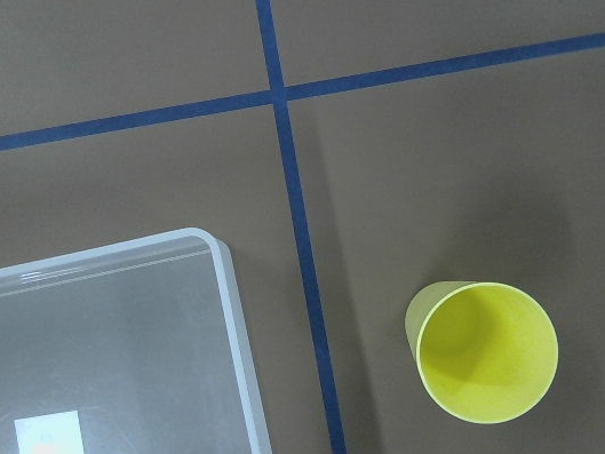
1. Along the viewing direction, how far away is the spot at x=340, y=144? (in m)
The estimated depth of the spot at x=340, y=144 from the camera is 0.366 metres.
2. What's the z-distance of the spot at x=12, y=113 from the camera? (in m)
The distance from the camera to the spot at x=12, y=113 is 0.363 metres.
3. Looking at this photo, what's the depth of the spot at x=390, y=111? (in m)
In this image, the depth of the spot at x=390, y=111 is roughly 0.366 metres.
4. How far off is the spot at x=219, y=433 from whoever took this picture? (in m)
The distance from the camera to the spot at x=219, y=433 comes out to 0.368 metres.
5. Judging from the image, how far is the spot at x=219, y=433 from the spot at x=555, y=30? (in m)
The actual distance between the spot at x=219, y=433 and the spot at x=555, y=30 is close to 0.361 metres.
